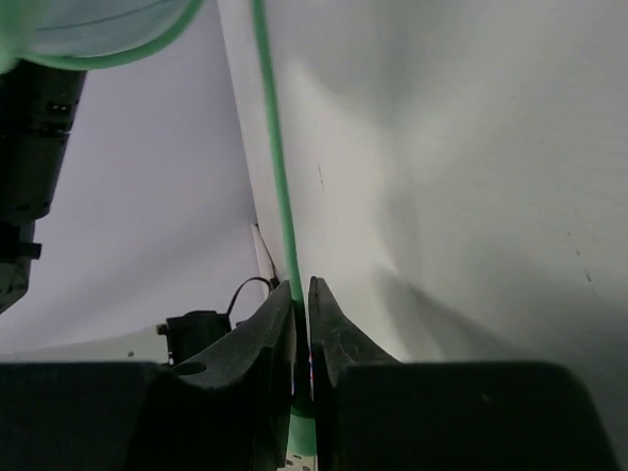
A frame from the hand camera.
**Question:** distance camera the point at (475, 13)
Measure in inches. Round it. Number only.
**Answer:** 3

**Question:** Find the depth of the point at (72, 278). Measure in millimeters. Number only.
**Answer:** 722

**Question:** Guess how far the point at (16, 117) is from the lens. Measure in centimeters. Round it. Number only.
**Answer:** 20

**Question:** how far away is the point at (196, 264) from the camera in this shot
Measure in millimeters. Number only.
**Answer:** 768

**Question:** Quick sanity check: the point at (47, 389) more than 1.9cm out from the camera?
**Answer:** Yes.

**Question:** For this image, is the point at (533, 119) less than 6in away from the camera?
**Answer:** Yes.

